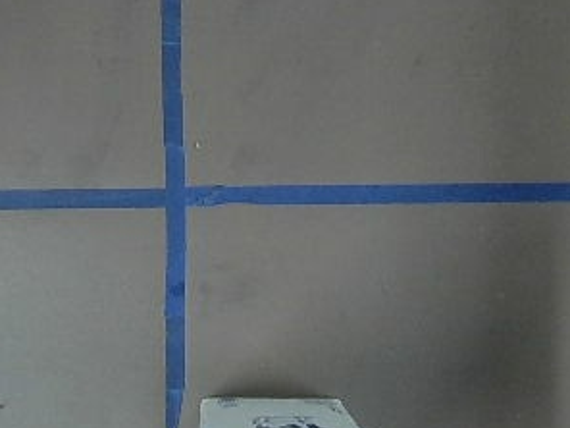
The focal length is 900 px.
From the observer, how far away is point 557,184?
485 millimetres

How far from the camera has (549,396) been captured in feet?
1.612

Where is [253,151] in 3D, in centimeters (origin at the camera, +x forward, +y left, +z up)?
(46.4, 1.7, 3.2)

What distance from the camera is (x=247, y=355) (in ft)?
1.540

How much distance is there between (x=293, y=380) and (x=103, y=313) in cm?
10.7

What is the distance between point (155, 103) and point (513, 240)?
19.9 cm

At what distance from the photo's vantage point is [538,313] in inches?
19.21

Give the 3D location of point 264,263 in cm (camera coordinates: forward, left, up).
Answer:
(46.8, 1.1, -2.6)

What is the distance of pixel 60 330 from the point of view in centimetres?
45.6

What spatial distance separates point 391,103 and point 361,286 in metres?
0.095

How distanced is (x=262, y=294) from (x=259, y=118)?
0.295ft

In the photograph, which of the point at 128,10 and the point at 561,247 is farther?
the point at 561,247

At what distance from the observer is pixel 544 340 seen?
19.26 inches

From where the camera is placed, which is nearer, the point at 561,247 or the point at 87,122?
the point at 87,122

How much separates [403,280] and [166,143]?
14.2cm

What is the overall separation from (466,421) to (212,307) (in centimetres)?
15.0

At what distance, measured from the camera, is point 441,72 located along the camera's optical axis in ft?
1.555

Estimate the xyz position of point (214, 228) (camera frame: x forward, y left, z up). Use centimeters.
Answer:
(46.3, 3.6, -0.7)

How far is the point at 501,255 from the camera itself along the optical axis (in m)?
0.484

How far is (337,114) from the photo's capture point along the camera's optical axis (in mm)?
468

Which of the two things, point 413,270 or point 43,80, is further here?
point 413,270
